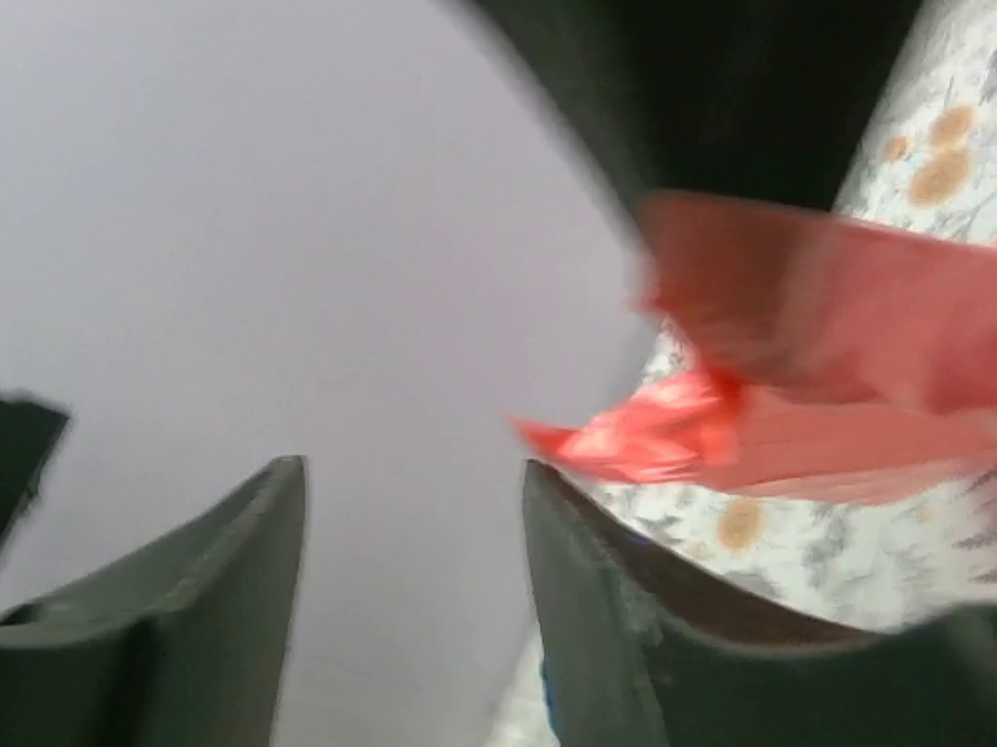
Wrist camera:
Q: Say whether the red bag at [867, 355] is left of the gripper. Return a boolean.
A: false
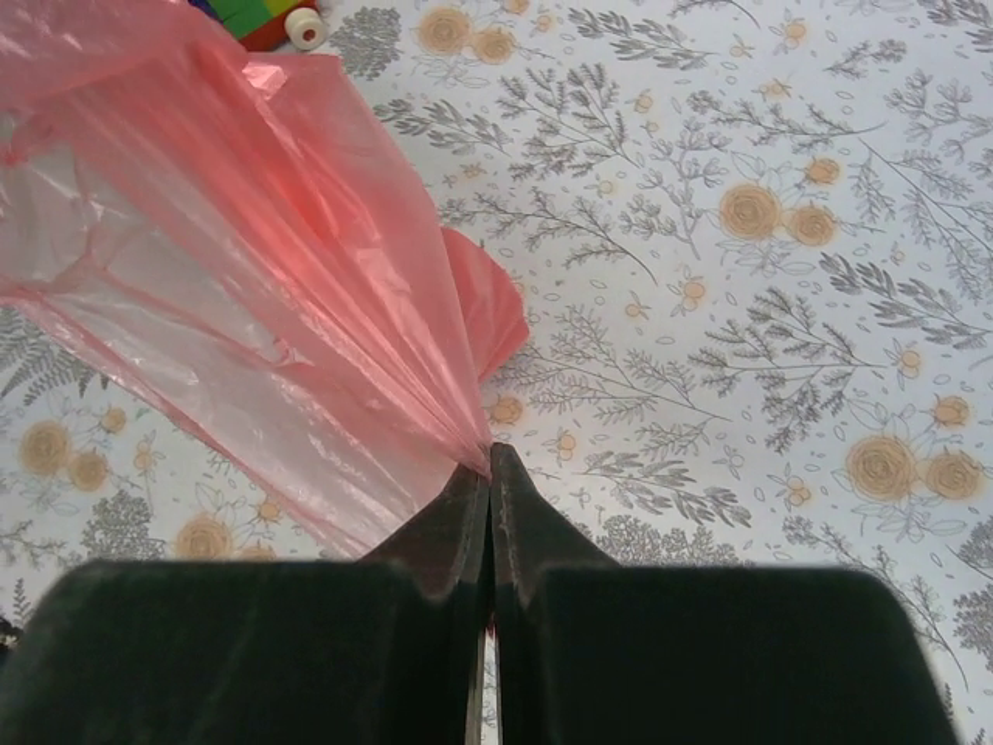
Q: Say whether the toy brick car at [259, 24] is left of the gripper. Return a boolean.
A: true
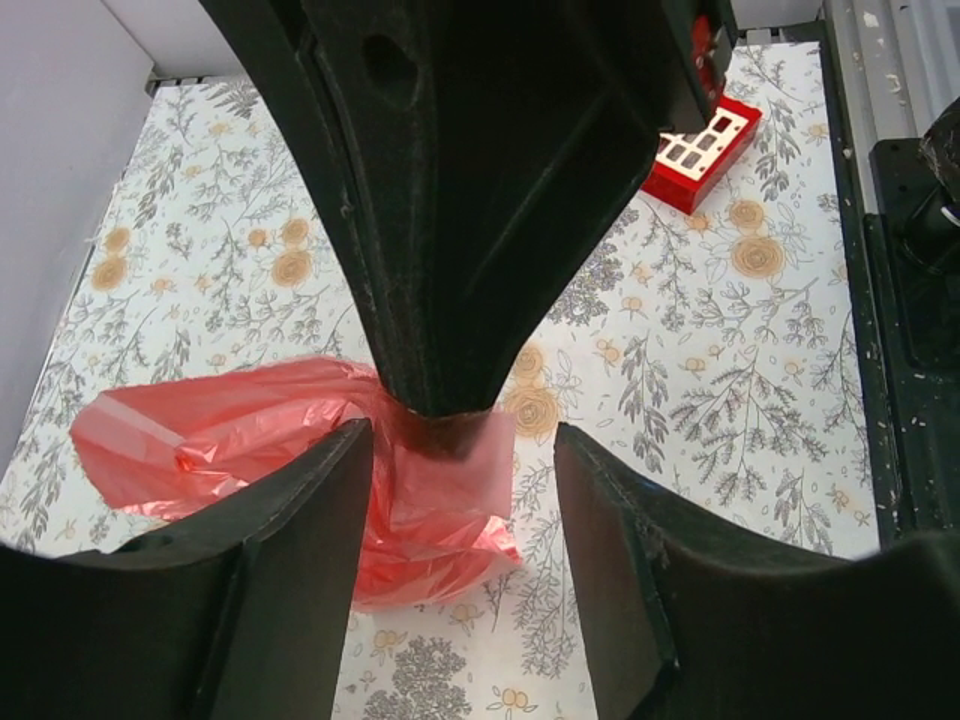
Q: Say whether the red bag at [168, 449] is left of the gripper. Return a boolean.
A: true
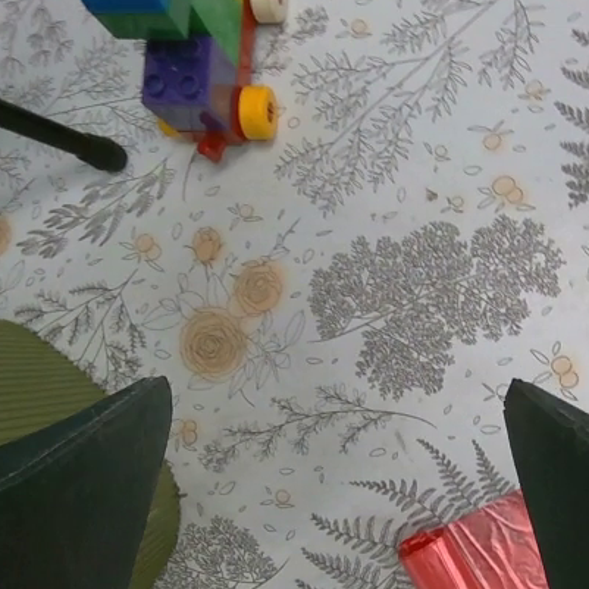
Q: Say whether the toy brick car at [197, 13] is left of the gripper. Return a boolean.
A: true
